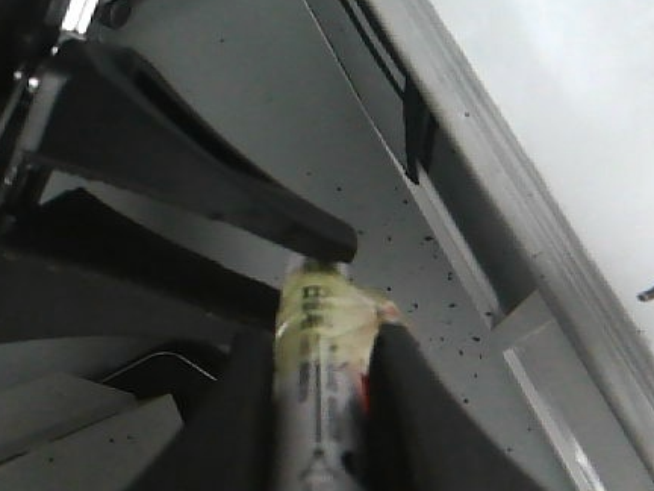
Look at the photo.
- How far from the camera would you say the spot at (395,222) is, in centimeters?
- Approximately 114.0 centimeters
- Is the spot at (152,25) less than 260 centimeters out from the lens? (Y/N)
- Y
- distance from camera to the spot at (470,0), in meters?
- Approximately 0.248 meters
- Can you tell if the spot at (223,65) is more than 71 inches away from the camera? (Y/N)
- N
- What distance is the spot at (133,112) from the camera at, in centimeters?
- Approximately 14.9 centimeters
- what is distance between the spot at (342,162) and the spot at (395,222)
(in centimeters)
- Approximately 13.0 centimeters
